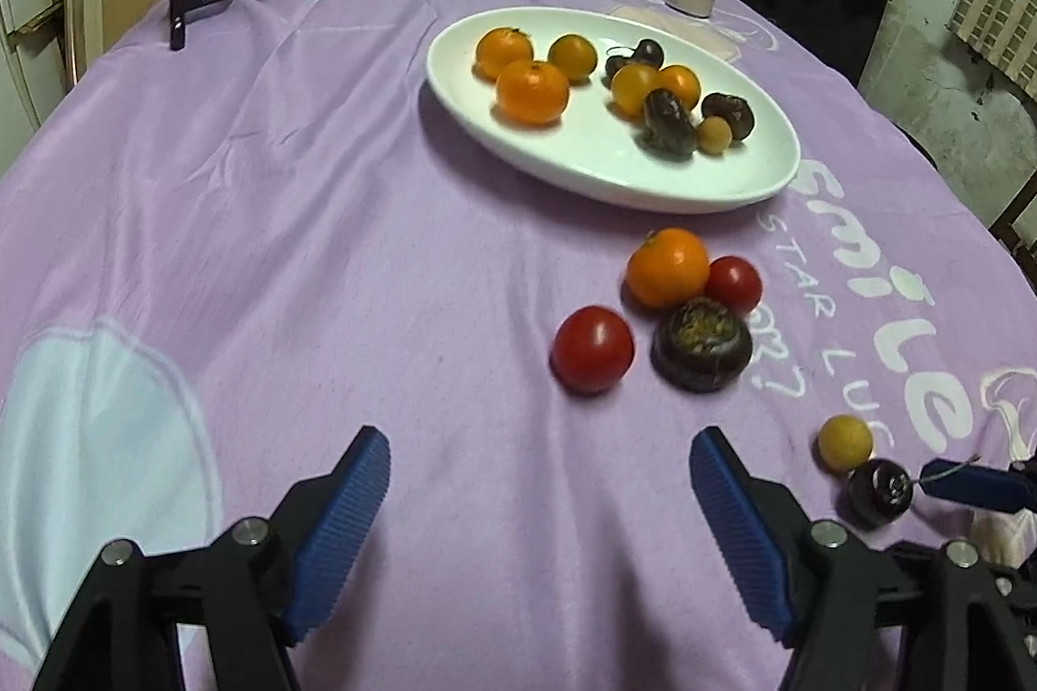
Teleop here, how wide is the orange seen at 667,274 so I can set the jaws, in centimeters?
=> The orange seen at 667,274: about 3.9 cm.
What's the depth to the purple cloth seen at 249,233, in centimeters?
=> Looks like 21.2 cm.
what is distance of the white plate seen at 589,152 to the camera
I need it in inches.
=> Around 11.3 in.
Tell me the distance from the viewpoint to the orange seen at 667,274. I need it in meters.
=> I'd say 0.206 m.
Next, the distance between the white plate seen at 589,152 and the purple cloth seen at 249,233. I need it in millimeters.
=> Straight line: 194 mm.
